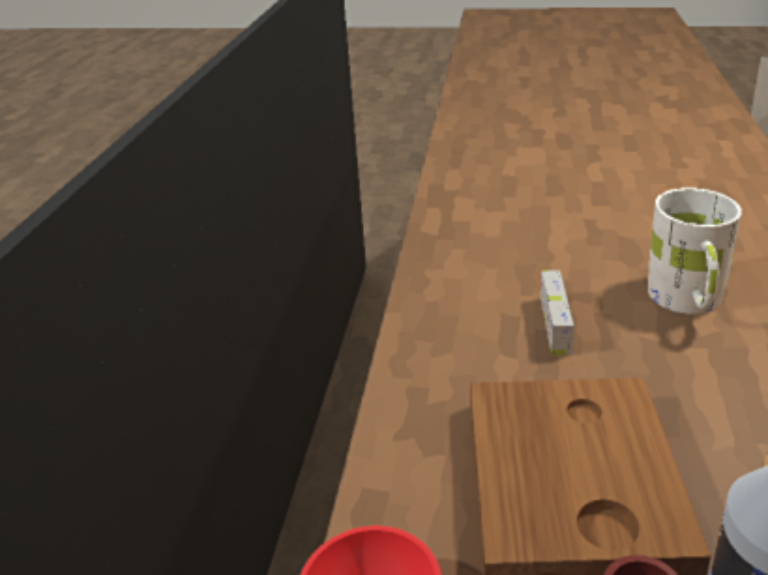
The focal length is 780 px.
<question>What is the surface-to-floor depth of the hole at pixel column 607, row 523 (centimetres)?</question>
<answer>1</answer>
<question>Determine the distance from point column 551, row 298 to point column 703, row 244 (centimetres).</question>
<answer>16</answer>
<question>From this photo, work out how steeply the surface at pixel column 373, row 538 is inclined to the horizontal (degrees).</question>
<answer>65</answer>
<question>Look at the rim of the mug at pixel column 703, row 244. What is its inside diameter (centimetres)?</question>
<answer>8</answer>
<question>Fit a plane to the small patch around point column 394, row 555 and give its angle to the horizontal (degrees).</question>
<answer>56</answer>
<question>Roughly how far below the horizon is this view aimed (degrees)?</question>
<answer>33</answer>
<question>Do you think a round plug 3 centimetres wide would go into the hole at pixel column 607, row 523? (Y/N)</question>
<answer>Y</answer>
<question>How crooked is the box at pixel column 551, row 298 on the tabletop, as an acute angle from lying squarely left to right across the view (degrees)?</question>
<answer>86</answer>
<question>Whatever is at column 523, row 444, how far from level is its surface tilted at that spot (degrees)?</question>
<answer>0</answer>
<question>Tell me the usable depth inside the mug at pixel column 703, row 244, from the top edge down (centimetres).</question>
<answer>11</answer>
